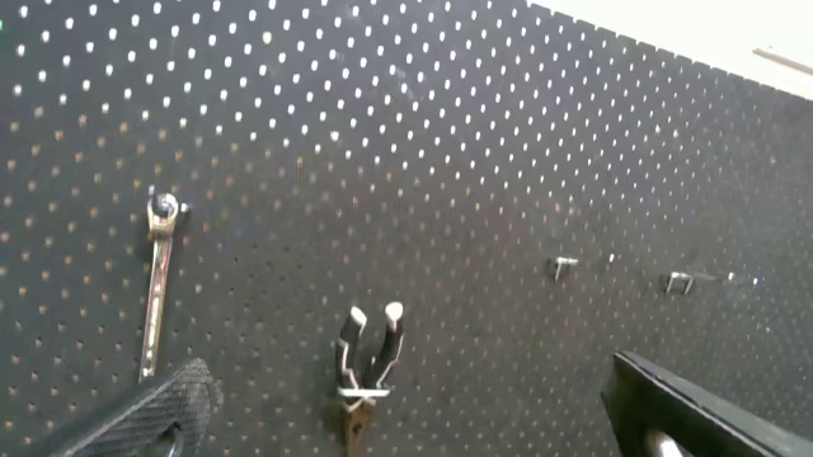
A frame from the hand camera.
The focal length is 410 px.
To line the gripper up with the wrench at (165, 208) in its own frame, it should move 192 millimeters left and 52 millimeters down.
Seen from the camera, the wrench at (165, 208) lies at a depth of 315 millimeters.
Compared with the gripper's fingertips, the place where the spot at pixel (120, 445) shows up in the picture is lower.
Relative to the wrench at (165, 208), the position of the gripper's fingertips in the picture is lower.
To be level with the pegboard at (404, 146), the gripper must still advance 283 millimeters.
